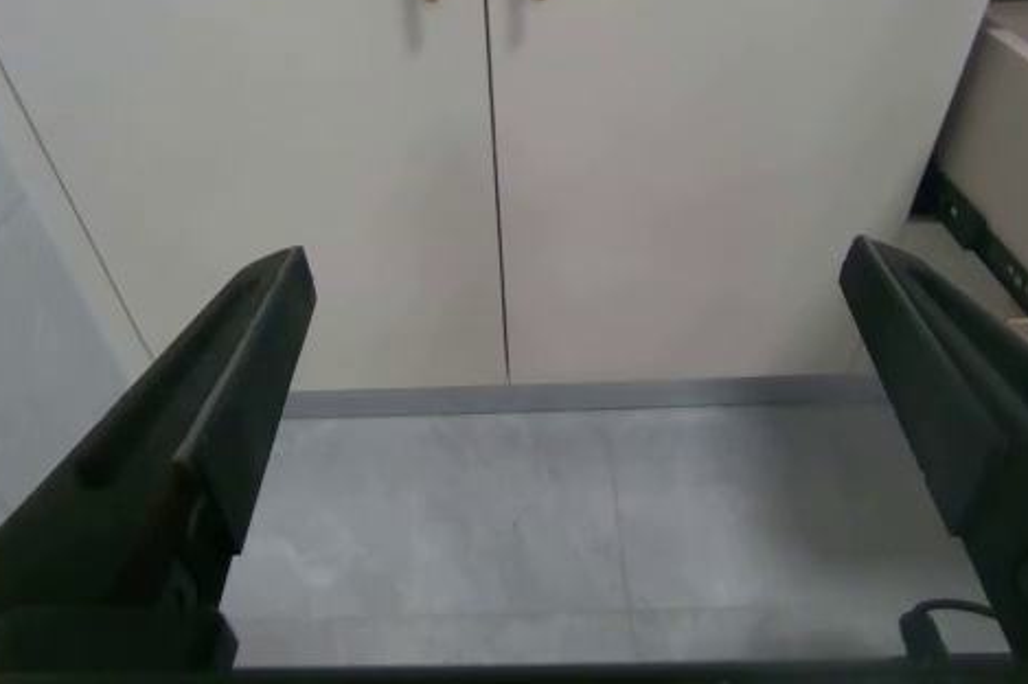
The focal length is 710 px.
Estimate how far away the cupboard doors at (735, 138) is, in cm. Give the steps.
True size ≈ 40.9 cm
Endpoints: (498, 138), (930, 138)
Size in the image = 930 - 498 = 432 px
Depth = focal length × true size / size in the image = 710 × 40.9 / 432 = 67.2 cm
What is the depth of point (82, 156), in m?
0.637
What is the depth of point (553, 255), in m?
0.745
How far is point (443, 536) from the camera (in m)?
0.839
